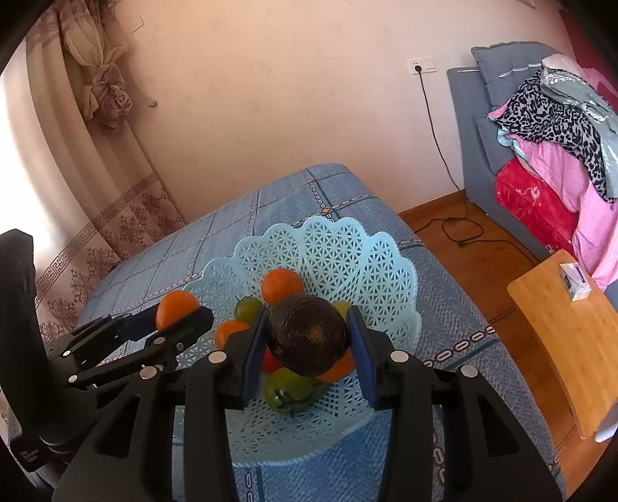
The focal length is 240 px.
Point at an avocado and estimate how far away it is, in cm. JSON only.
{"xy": [308, 338], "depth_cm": 10.0}
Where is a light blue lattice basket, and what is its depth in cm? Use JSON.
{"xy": [340, 262], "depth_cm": 21.6}
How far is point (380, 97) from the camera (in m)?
0.97
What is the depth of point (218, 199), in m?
1.21
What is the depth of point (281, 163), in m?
1.14
